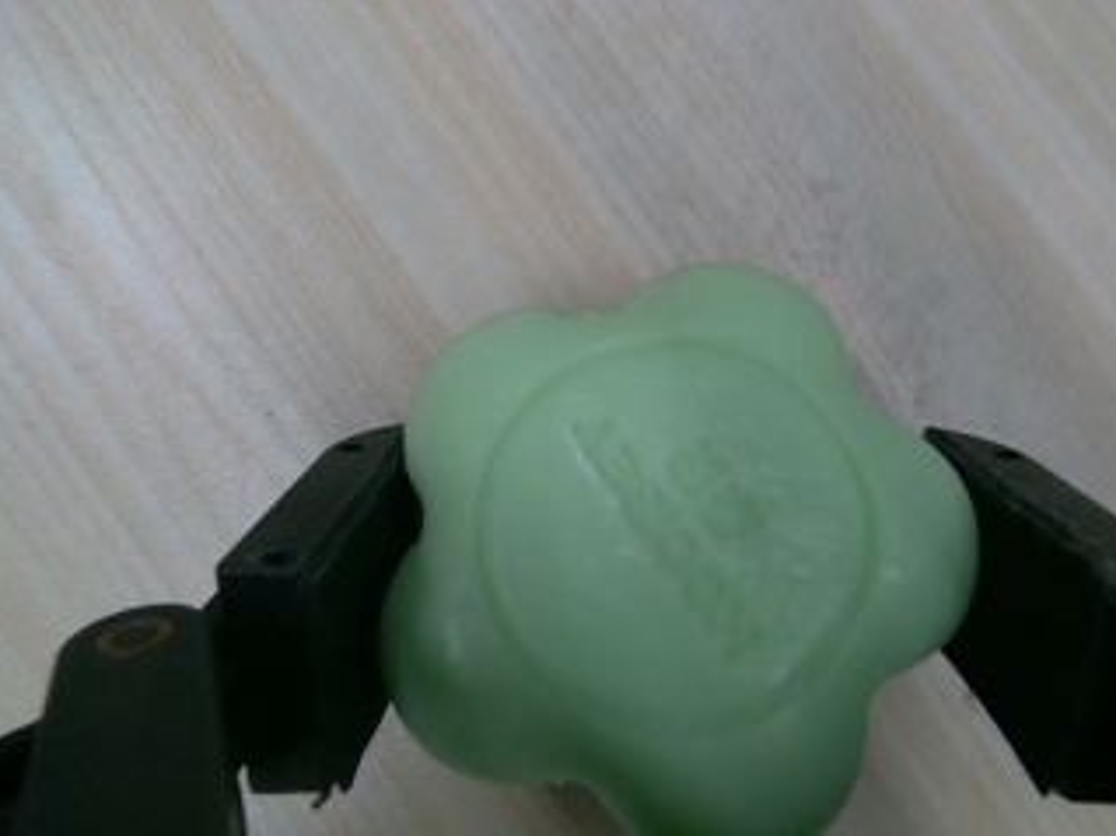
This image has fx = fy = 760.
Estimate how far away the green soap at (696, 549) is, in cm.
7.5
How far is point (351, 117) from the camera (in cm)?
11.2
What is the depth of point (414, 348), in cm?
11.4
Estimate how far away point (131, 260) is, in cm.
11.1
